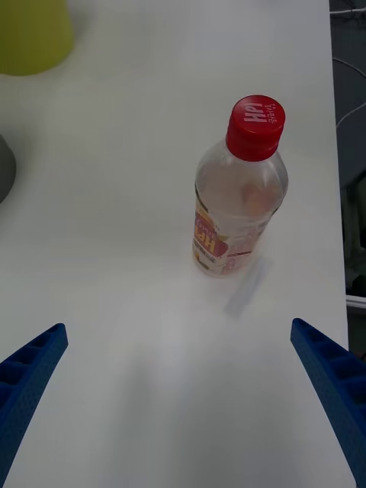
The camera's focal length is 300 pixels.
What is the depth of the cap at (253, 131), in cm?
16.4
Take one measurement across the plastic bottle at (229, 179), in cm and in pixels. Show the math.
True span ≈ 6.6 cm
Edges: (199, 162), (278, 208)
Span in the image = sqrt((278 - 199)^2 + (208 - 162)^2) = 91 px
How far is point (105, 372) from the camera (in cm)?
31.1
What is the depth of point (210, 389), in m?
0.303
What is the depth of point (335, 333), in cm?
32.2
